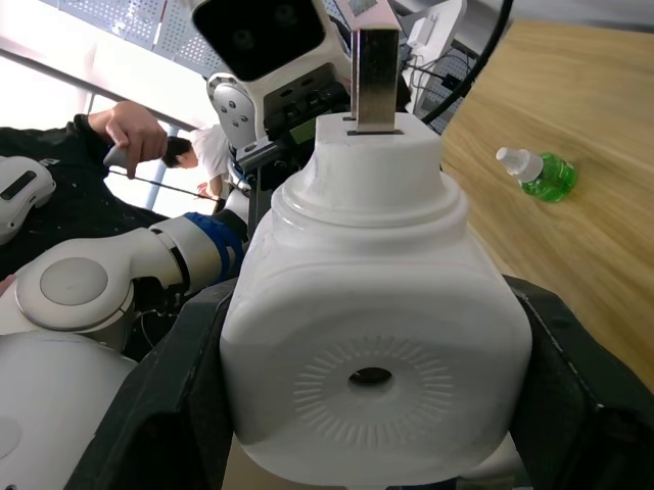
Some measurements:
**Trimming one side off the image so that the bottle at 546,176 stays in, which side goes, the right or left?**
left

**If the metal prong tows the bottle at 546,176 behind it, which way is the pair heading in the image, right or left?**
left

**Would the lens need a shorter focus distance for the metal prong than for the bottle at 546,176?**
yes

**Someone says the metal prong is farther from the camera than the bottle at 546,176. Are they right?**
no

